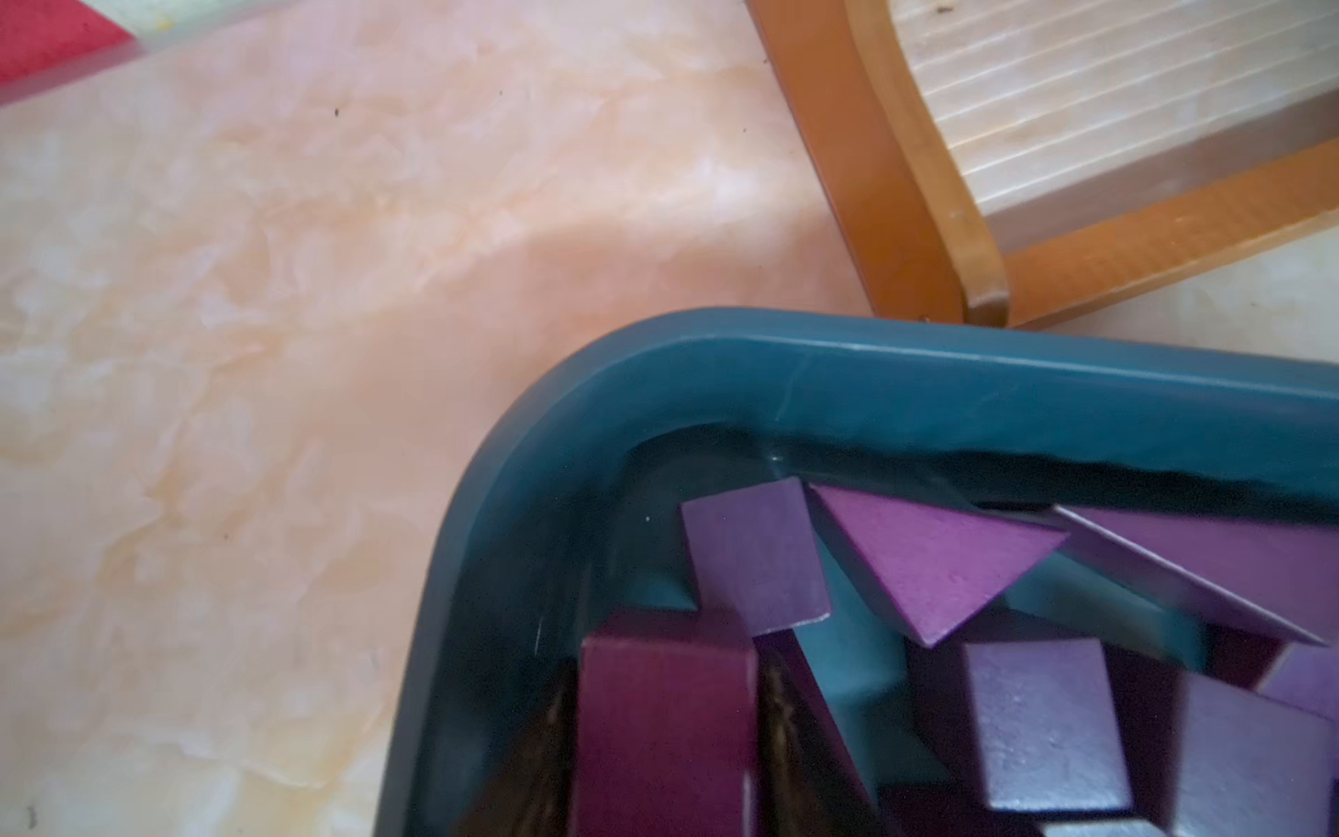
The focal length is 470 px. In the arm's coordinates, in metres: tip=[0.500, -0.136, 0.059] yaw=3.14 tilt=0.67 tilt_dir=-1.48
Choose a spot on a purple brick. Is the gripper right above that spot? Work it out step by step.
Purple brick: pixel (750, 530)
Going straight down, the gripper lands at: (662, 673)
Error right in the image ≈ 0.019 m
Error up in the image ≈ 0.026 m
Image right, in the arm's axes = (cos(yaw), sin(yaw)) = (cos(3.14), sin(3.14)) = (-1.000, 0.002)
Image up, in the arm's axes = (-sin(yaw), cos(yaw)) = (-0.002, -1.000)
Move = error right * image right + error up * image up = 0.019 * (-1.000, 0.002) + 0.026 * (-0.002, -1.000) = (-0.019, -0.026) m
Target = tip + move = (0.500, -0.136) + (-0.019, -0.026) = (0.481, -0.162) m
Length of the move = sqrt((-0.019)^2 + (-0.026)^2) = 0.032 m
Lined up (within 0.02 m)? 0.032 >= 0.02, so no
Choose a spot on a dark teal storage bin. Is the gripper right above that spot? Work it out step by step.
Dark teal storage bin: pixel (1034, 416)
Going straight down, the gripper lands at: (662, 673)
Error right in the image ≈ 0.071 m
Error up in the image ≈ 0.045 m
Image right, in the arm's axes = (cos(yaw), sin(yaw)) = (cos(3.14), sin(3.14)) = (-1.000, 0.002)
Image up, in the arm's axes = (-sin(yaw), cos(yaw)) = (-0.002, -1.000)
Move = error right * image right + error up * image up = 0.071 * (-1.000, 0.002) + 0.045 * (-0.002, -1.000) = (-0.071, -0.045) m
Target = tip + move = (0.500, -0.136) + (-0.071, -0.045) = (0.429, -0.181) m
Length of the move = sqrt((-0.071)^2 + (-0.045)^2) = 0.084 m
Lined up (within 0.02 m)? 0.084 >= 0.02, so no
